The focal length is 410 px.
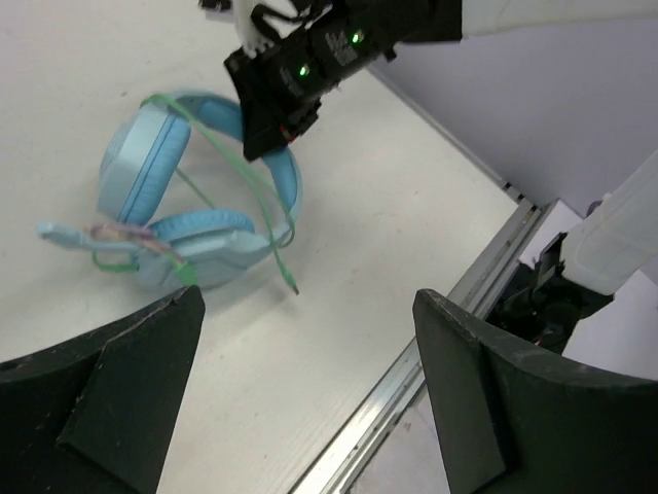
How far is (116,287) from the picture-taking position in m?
0.404

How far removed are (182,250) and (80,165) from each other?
0.215 meters

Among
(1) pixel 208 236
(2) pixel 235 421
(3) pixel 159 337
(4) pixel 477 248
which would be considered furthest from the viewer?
(4) pixel 477 248

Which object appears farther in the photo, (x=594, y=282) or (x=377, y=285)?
(x=377, y=285)

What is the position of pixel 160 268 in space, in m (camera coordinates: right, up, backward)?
(-0.142, -0.015, -0.356)

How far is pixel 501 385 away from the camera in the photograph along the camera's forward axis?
78 millimetres

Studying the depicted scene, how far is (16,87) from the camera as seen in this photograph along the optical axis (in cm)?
47.4

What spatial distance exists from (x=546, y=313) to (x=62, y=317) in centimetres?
49.5

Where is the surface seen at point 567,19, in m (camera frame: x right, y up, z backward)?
(0.160, 0.151, -0.261)

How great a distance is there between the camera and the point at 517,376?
2.82 inches

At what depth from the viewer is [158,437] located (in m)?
0.114

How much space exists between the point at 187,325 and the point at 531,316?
0.464 metres

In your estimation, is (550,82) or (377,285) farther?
(550,82)

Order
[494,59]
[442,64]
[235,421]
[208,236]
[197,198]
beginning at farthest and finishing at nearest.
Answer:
[442,64] → [494,59] → [197,198] → [235,421] → [208,236]

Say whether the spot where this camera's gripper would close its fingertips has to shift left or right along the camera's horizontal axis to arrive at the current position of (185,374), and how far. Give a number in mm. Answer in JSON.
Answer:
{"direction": "left", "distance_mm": 40}

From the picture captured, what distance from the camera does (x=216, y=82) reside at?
1.902ft

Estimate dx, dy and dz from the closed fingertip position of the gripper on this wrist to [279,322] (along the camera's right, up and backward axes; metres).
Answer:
(-0.041, -0.061, -0.292)

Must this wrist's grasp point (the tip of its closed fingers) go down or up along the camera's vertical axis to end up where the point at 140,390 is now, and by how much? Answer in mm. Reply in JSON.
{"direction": "down", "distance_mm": 19}

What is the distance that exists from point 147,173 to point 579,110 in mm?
621

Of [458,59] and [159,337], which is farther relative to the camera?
[458,59]

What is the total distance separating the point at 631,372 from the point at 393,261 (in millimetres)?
386

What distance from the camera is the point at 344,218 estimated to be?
0.538m

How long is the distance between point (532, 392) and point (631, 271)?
15.81 inches

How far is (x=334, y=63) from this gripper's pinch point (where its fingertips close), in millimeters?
257

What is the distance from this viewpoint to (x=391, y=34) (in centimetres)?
30.6

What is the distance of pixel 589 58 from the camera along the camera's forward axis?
56.2 cm

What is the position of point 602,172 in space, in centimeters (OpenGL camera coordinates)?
(44.5, 12.4, -63.0)
